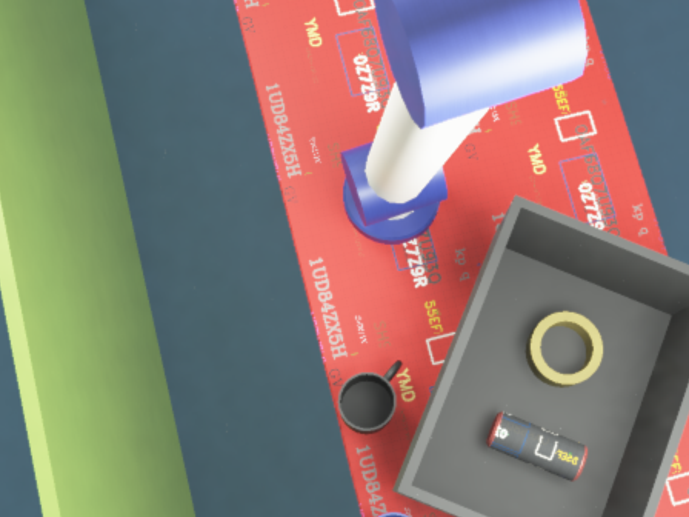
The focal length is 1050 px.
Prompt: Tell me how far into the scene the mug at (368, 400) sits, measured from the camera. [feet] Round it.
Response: About 5 ft from the camera.

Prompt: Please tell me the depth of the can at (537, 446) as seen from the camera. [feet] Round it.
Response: It's roughly 5 ft from the lens.

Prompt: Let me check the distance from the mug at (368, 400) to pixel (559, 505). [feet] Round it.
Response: I get 1 ft.

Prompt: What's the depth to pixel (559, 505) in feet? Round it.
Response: Maybe 5 ft.

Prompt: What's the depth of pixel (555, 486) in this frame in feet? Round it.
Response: I'd estimate 5 ft.

